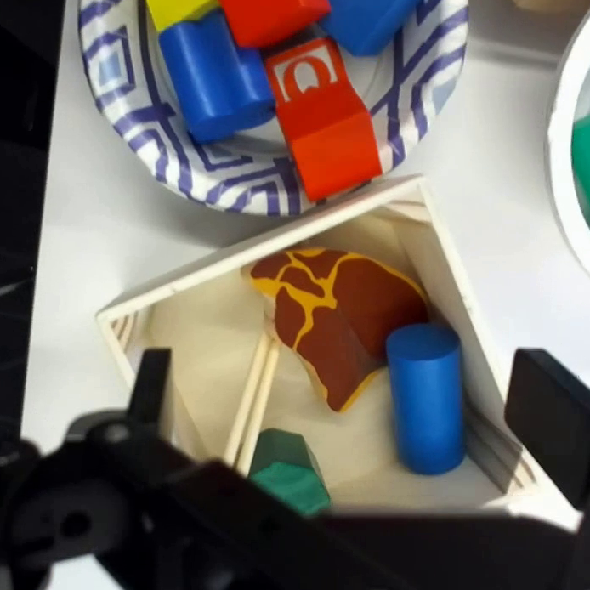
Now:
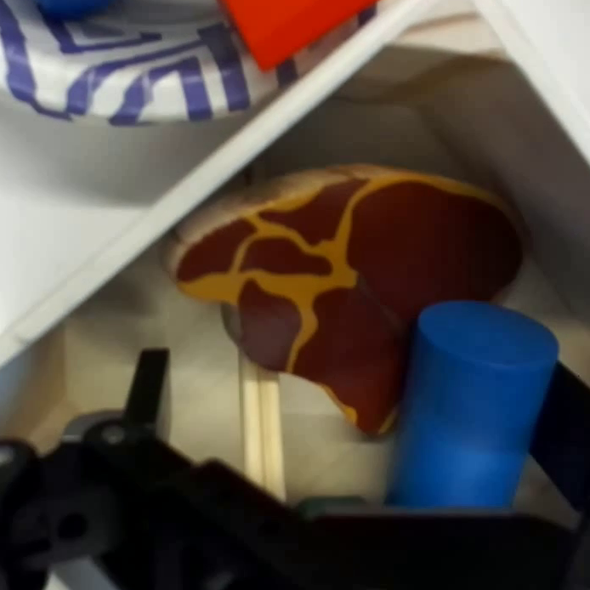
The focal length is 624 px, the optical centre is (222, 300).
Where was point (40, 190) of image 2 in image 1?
[165, 230]
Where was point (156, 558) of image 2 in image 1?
on the gripper
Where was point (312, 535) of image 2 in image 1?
on the gripper
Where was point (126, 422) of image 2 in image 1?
on the gripper
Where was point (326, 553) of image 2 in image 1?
on the gripper
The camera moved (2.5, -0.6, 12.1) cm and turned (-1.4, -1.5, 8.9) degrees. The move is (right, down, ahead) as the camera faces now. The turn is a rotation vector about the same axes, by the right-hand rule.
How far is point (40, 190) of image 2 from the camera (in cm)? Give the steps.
In image 1: (165, 230)
Lens distortion: small
Corrected for the turn = (165, 230) rotated by (1.4, 1.5, -8.9) degrees = (170, 223)
Disparity in x = 170 - 40 = 130 px
Pixels from centre = 170 - 222 = -52 px
Depth = (focal length · move right - pixels from centre · move ahead) / disparity = (624 · 2.5 - (-52) · 12.1) / 130 = (1560 - (-629.2)) / 130 = 2189.2 / 130 = 16.8 cm
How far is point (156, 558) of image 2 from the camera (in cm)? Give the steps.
In image 1: it moves with the camera, so can't triangulate
Depth ≈ 9.7 cm
